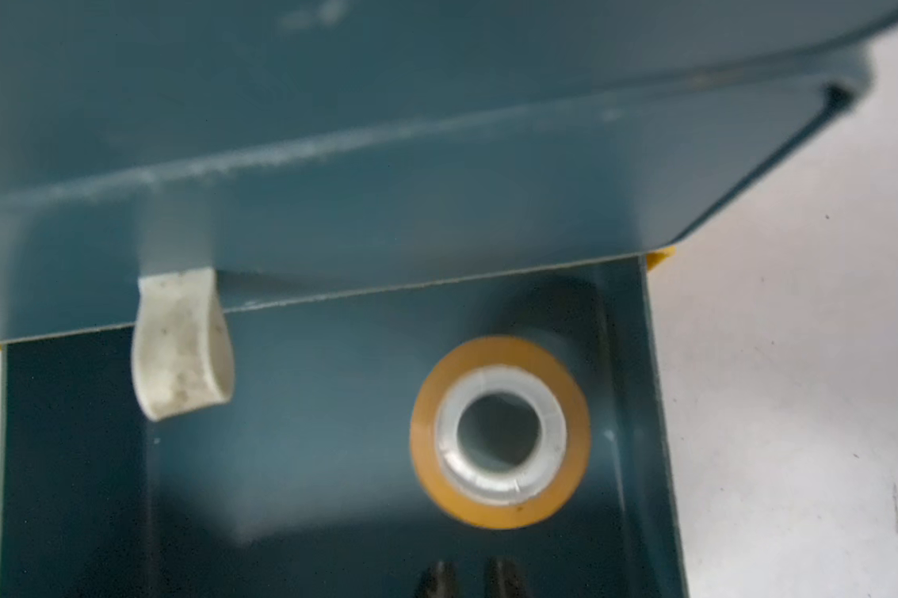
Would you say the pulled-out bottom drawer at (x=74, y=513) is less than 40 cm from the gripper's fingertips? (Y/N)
Y

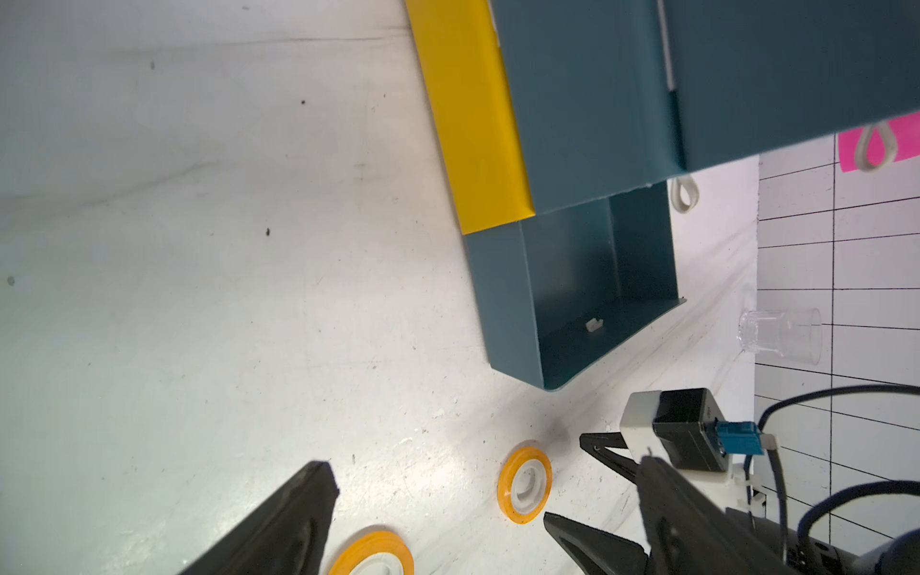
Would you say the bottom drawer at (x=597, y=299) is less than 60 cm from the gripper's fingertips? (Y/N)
Y

